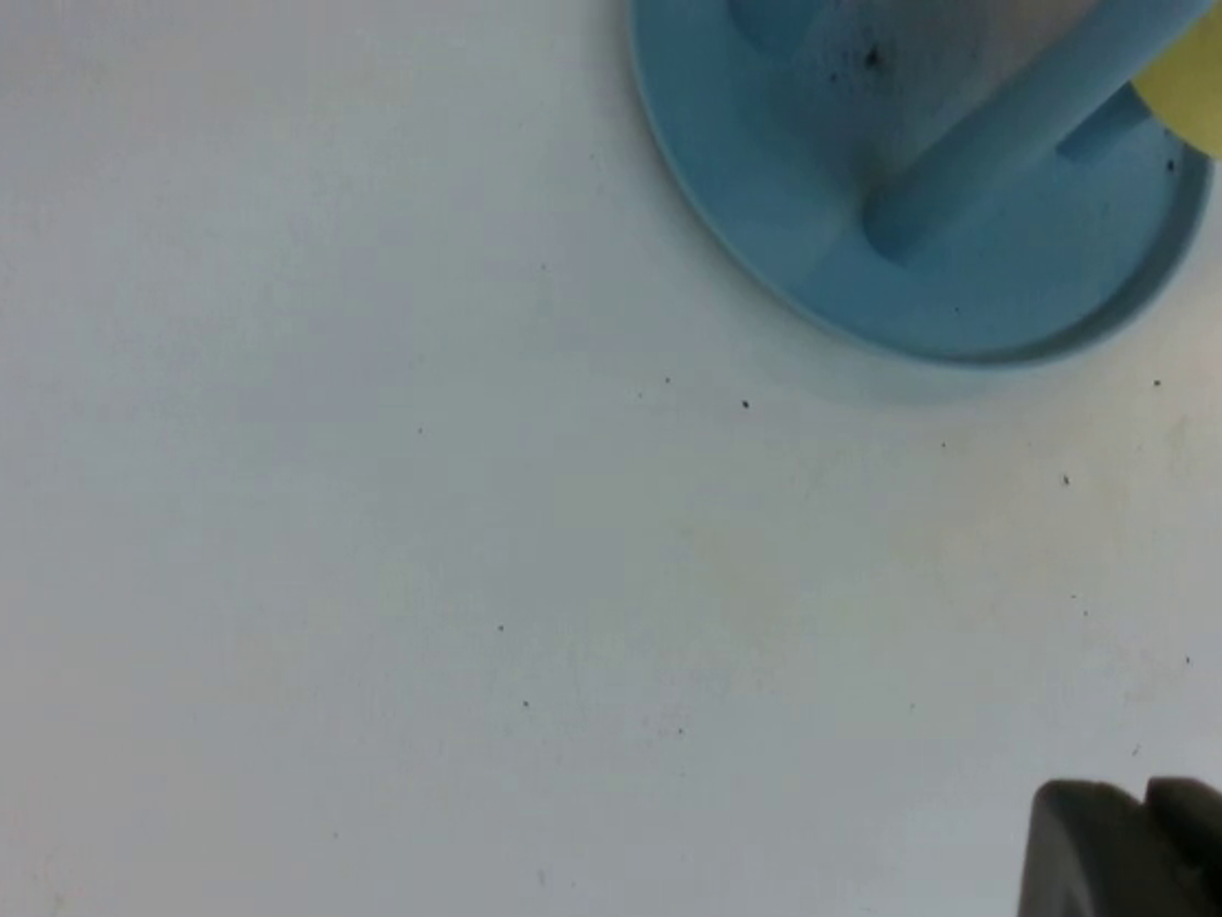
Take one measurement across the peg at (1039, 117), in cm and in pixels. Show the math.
Real size: about 1.9 cm
Edges: (1009, 82), (1059, 141)
Apparent size = sqrt((1059 - 1009)^2 + (141 - 82)^2) = 77 px
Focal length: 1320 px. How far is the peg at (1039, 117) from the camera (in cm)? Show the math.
Depth = focal length * real size / apparent size = 1320 * 1.9 / 77 = 32.6 cm
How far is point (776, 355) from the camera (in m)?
0.379
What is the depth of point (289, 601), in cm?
32.8
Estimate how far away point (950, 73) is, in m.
0.408
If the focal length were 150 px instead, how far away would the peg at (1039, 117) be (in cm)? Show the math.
Depth = focal length * real size / apparent size = 150 * 1.9 / 77 = 3.7 cm
